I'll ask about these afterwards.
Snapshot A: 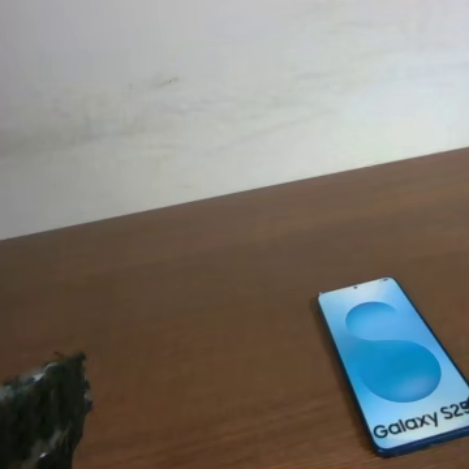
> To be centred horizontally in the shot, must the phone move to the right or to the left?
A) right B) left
B
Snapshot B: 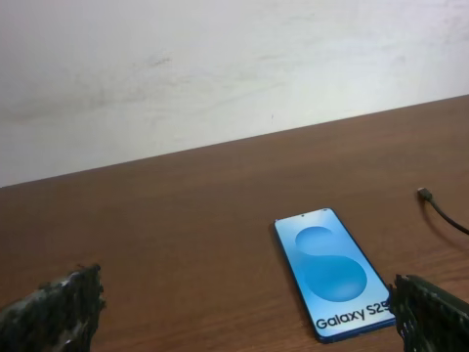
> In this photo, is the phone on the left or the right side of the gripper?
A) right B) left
A
